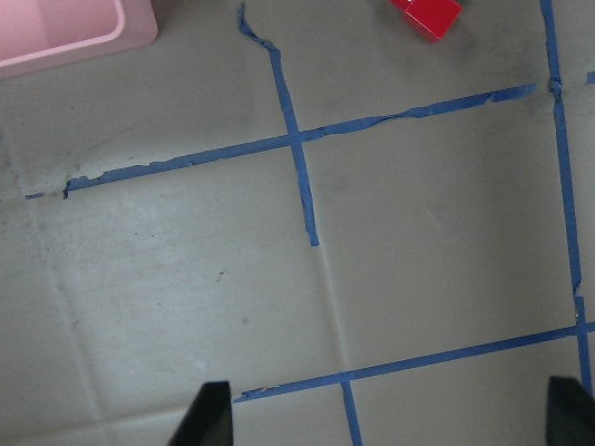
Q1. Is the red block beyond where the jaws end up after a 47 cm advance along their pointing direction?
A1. No.

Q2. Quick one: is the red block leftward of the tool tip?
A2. No.

